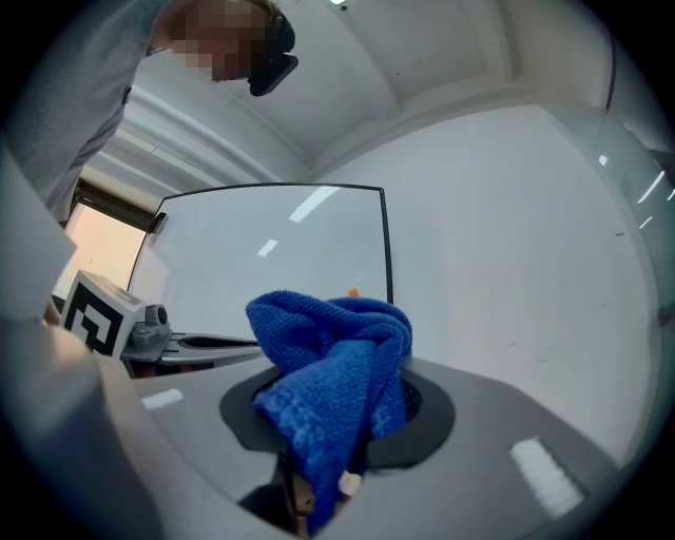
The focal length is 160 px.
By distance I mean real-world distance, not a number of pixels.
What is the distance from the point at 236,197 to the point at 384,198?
0.64 meters

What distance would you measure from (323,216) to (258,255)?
0.27 meters

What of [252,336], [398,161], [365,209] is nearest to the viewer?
[252,336]

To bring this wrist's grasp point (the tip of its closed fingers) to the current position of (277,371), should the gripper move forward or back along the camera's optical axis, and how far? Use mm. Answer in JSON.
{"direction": "back", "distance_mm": 37}

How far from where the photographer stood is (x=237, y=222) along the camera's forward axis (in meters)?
0.55

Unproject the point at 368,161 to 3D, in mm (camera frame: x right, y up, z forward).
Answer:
(252, 898, 1186)

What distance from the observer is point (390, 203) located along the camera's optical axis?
2.957ft

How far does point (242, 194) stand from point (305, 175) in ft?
4.82

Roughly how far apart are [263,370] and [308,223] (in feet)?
1.79

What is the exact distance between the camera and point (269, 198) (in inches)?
23.48

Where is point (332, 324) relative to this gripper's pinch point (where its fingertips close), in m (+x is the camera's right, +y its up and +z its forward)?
(0.004, 0.024, -0.027)

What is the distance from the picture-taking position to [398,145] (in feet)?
3.46

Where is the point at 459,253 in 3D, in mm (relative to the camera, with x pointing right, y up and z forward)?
(520, 64, 592)

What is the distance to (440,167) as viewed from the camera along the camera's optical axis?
76.2 cm

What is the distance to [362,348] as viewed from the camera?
0.07 meters

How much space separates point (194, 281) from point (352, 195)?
69.6cm

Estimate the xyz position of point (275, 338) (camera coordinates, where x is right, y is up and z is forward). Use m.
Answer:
(-0.029, -0.032, 0.067)

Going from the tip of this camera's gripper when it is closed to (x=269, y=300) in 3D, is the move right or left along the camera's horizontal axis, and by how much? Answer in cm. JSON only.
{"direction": "left", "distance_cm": 2.7}

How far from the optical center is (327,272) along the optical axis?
19.92 inches

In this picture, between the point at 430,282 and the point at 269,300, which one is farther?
the point at 430,282

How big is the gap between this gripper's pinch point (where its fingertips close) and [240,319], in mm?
461

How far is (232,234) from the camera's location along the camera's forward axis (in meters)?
0.53

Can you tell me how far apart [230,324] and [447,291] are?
809mm

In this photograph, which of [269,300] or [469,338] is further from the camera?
[469,338]

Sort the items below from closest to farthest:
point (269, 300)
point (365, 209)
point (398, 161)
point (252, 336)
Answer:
point (269, 300) → point (252, 336) → point (365, 209) → point (398, 161)

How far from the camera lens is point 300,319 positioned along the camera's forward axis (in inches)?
2.90

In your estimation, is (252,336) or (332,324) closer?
(332,324)
